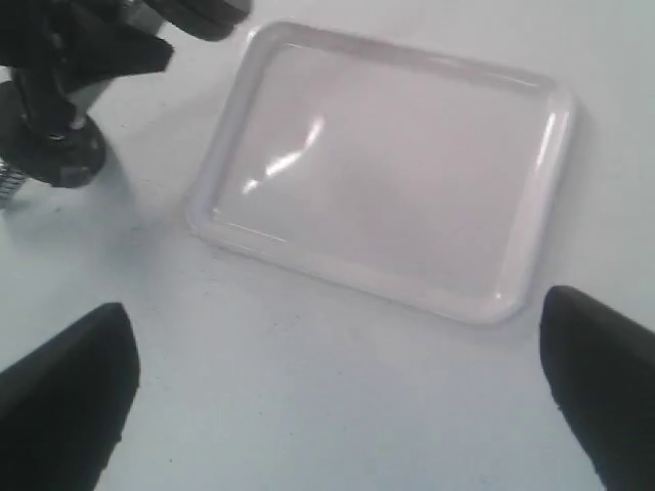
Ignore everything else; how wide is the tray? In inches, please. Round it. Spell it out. Ten inches.
